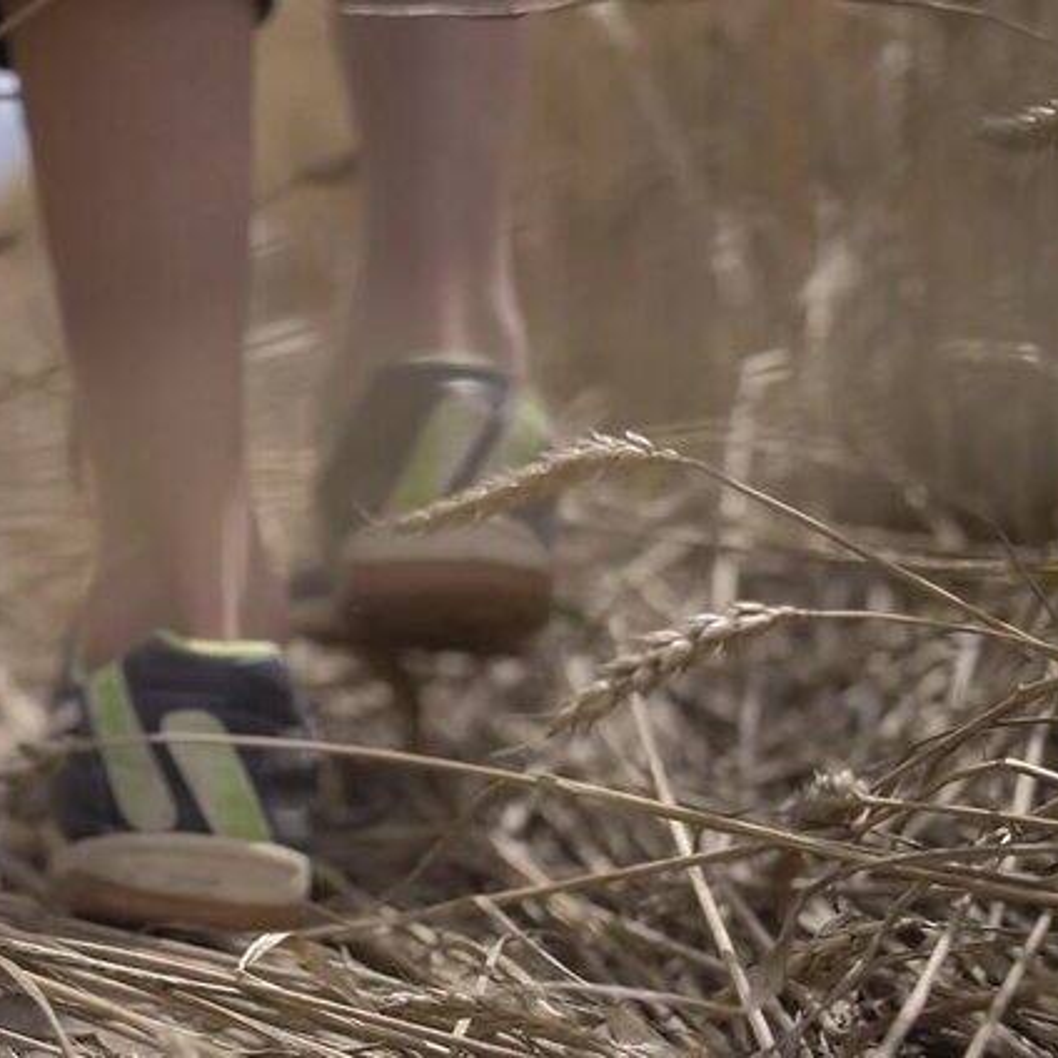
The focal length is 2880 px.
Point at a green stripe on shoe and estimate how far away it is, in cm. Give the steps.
Location: (128, 754)
Opposite edges: (98, 669), (155, 829)
Size in pixels = √((155 − 98)² + (829 − 669)²) = 170 px
Actual size ≈ 4.5 cm
Distance from the camera = focal length × actual size / size in pixels = 2880 × 4.5 / 170 = 76.2 cm
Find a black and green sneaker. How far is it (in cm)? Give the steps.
Location: (185, 789)
Opposite edges: (180, 637), (185, 924)
Size in pixels = √((185 − 180)² + (924 − 637)²) = 287 px
Actual size ≈ 7.6 cm
Distance from the camera = focal length × actual size / size in pixels = 2880 × 7.6 / 287 = 76.3 cm
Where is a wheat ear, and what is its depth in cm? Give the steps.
Location: (540, 480)
Opposite edges: (393, 527), (677, 452)
Size in pixels = √((677 − 393)² + (527 − 452)²) = 294 px
Actual size ≈ 6.6 cm
Distance from the camera = focal length × actual size / size in pixels = 2880 × 6.6 / 294 = 64.7 cm
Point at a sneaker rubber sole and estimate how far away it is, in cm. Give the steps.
Location: (183, 882)
Opposite edges: (53, 874), (310, 889)
Size in pixels = √((310 − 53)² + (889 − 874)²) = 257 px
Actual size ≈ 6.7 cm
Distance from the camera = focal length × actual size / size in pixels = 2880 × 6.7 / 257 = 75.1 cm
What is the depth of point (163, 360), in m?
0.767
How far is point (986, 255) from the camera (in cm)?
96.7
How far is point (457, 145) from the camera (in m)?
0.862
